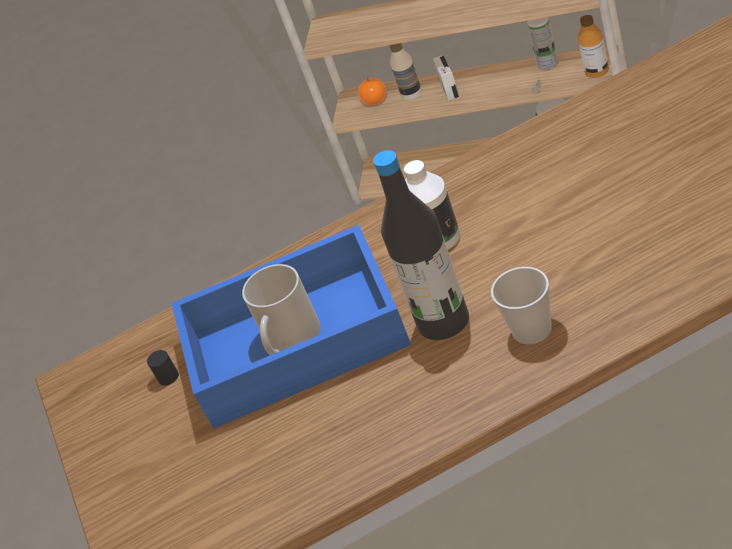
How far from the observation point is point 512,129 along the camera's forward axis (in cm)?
204.7

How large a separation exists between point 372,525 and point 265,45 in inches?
76.95

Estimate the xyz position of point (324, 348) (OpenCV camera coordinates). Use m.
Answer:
(-0.056, 0.101, 1.727)

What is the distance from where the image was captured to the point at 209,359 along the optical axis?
1.861 metres

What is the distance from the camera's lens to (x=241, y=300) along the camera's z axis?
1.882 m

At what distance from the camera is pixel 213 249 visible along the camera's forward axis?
3.374 m

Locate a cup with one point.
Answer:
(520, 294)

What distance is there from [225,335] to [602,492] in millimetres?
952

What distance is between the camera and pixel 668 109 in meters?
1.970

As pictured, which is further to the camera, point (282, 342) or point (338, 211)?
point (338, 211)

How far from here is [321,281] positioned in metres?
1.900

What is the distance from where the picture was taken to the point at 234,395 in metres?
1.735

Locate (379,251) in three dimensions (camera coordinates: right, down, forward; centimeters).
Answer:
(2.0, -3.4, 192.8)

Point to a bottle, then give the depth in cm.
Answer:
[419,256], 165.1 cm

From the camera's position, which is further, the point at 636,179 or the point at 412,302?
the point at 636,179

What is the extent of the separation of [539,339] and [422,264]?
193 millimetres

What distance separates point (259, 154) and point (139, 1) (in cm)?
119.7

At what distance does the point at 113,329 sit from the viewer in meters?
3.255

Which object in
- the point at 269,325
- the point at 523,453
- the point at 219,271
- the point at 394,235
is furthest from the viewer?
the point at 219,271
